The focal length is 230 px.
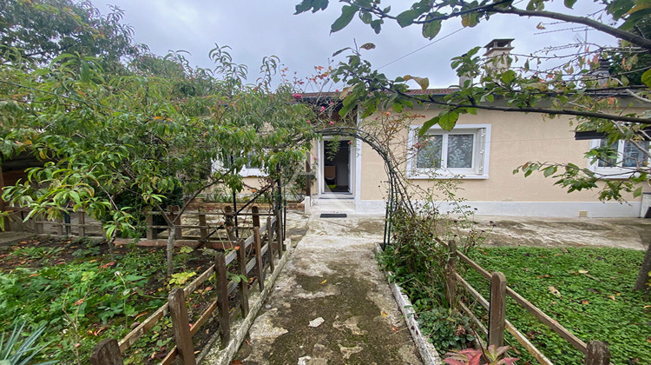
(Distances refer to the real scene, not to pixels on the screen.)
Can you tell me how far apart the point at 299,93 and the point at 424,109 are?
3.17m

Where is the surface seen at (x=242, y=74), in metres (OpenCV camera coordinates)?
(-1.11, -1.45, 3.13)

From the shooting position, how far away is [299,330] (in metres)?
2.13

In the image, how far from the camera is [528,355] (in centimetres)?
184

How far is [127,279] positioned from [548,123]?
29.3ft

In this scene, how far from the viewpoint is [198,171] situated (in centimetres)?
293

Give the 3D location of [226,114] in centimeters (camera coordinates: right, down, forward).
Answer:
(-115, -79, 271)

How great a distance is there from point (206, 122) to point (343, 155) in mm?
7608

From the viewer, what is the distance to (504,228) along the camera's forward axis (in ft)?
17.3

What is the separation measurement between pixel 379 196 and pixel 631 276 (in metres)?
4.30

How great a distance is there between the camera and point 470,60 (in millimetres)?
1096

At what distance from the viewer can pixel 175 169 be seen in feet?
8.55

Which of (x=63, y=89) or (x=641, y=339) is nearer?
(x=63, y=89)

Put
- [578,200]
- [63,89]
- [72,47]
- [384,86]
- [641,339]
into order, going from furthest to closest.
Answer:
[578,200] → [72,47] → [641,339] → [63,89] → [384,86]

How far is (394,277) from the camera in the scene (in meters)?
2.74

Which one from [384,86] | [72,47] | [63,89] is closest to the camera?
[384,86]

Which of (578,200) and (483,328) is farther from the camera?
(578,200)

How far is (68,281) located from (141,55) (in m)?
3.97

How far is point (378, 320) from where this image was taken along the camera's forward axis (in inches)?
90.0

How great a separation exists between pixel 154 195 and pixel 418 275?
256cm

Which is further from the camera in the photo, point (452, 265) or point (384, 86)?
point (452, 265)

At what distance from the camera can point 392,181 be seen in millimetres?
3227

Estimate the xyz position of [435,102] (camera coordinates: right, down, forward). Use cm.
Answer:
(46, -34, 99)
